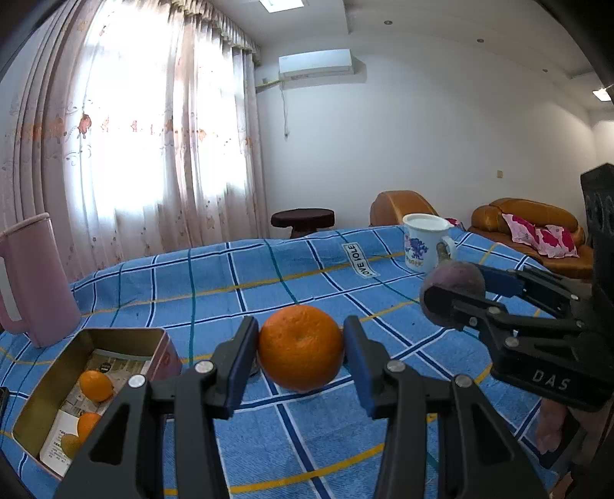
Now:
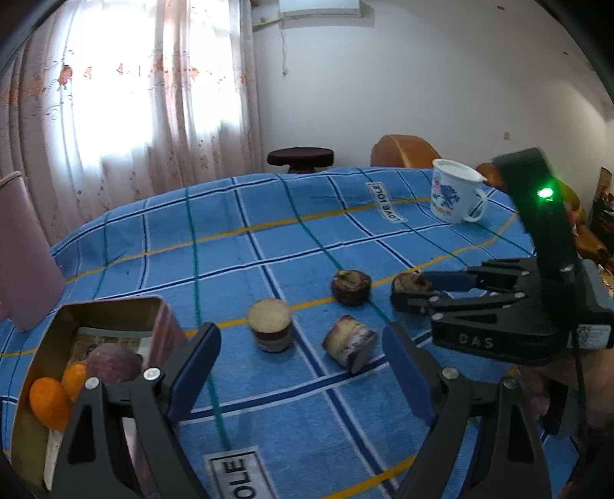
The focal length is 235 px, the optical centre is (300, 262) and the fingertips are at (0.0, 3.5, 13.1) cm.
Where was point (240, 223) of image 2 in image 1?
[232, 281]
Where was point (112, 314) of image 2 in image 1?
[124, 341]
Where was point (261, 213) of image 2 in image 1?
[249, 274]
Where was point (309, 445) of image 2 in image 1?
[257, 442]
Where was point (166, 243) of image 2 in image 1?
[170, 294]
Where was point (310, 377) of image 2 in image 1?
[267, 395]
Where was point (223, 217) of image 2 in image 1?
[218, 276]
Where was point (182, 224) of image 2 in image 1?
[184, 280]
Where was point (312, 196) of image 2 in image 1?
[293, 258]
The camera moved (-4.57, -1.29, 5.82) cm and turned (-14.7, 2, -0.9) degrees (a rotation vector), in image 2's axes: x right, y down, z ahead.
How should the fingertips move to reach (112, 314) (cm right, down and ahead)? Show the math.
Match in image 1: (124, 341)
Lens distortion: too large to triangulate
Estimated depth: about 16.1 cm
Right of the camera: about -17.3 cm
Down from the camera: about 4.8 cm
Offset = (right, down, depth) - fingertips = (-17.3, 4.8, 16.1) - (0.0, 3.5, 13.1) = (-17.3, 1.3, 3.0) cm
Between the fingers? no
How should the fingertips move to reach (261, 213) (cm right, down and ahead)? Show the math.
Match in image 1: (249, 274)
Lens distortion: small
Without the rotation = (249, 274) rotated by (14.7, -2, 0.9) degrees = (239, 212)
Disparity in x = 239 - 261 = -22 px
Pixels from centre = 239 - 300 = -61 px
Depth = (focal length * move right - pixels from centre * move ahead) / disparity = (235 * (-4.57) - (-61) * 5.82) / (-22) = (-1073.95 - (-355.02)) / (-22) = -718.93 / (-22) = 32.7 cm
Right of the camera: about -5.5 cm
Down from the camera: about -6.9 cm
Offset = (right, down, depth) - fingertips = (-5.5, -6.9, 32.7) - (0.0, 3.5, 13.1) = (-5.5, -10.4, 19.6) cm
Between the fingers? no
